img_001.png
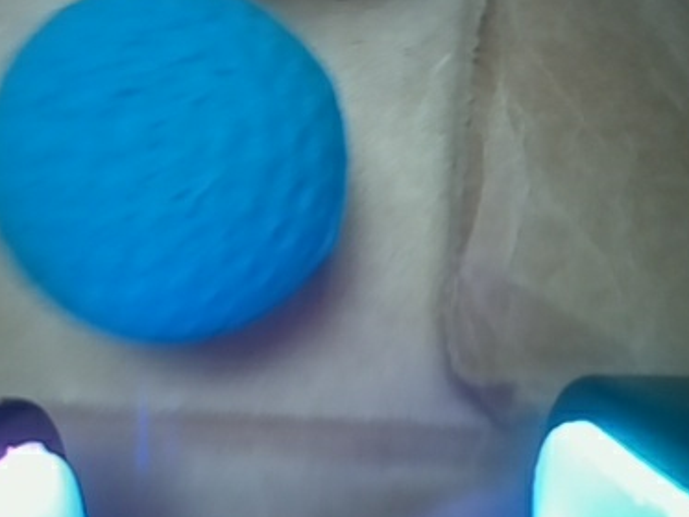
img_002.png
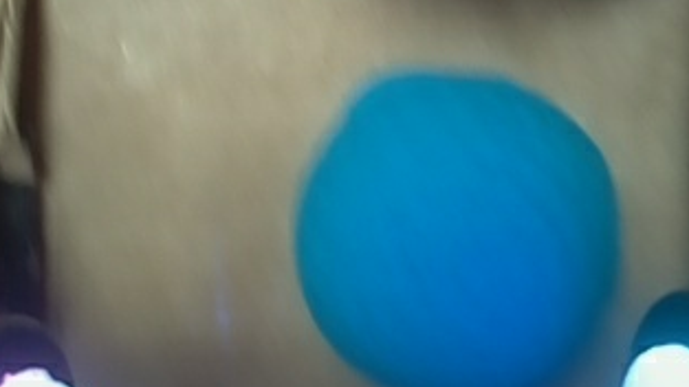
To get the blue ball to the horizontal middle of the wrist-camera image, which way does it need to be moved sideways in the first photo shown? right
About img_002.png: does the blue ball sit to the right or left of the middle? right
